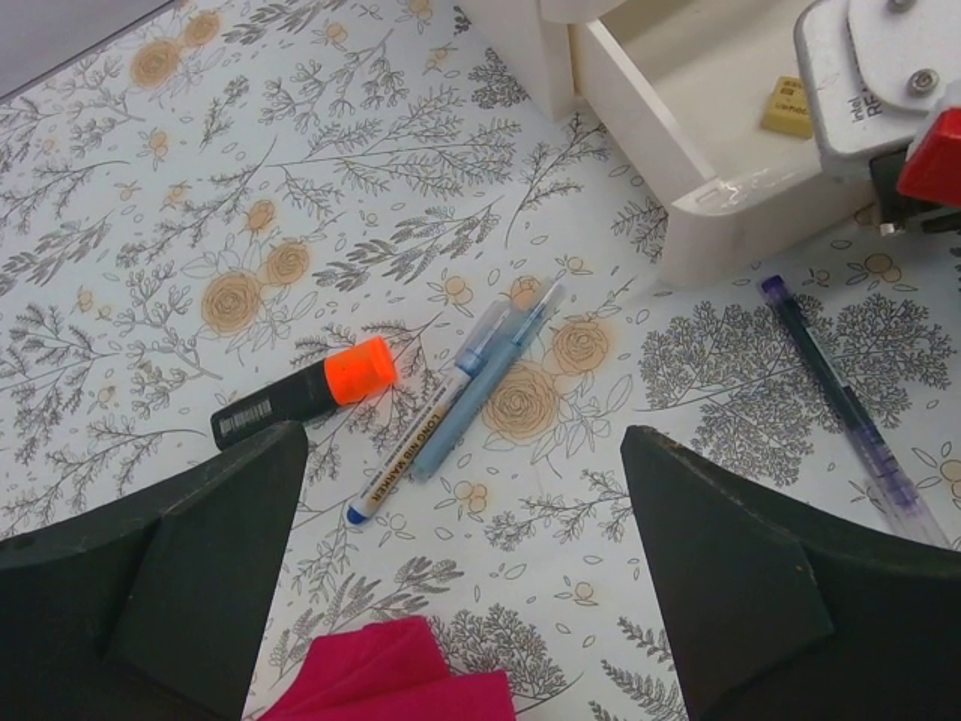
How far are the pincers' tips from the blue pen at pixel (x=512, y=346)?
The gap is 14.5cm.
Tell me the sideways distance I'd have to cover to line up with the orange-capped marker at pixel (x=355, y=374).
Looks like 5.7cm to the left.
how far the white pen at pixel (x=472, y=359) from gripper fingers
The fingertips are 14.5cm from the white pen at pixel (x=472, y=359).
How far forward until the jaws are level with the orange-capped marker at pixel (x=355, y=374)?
Something like 10.6cm.
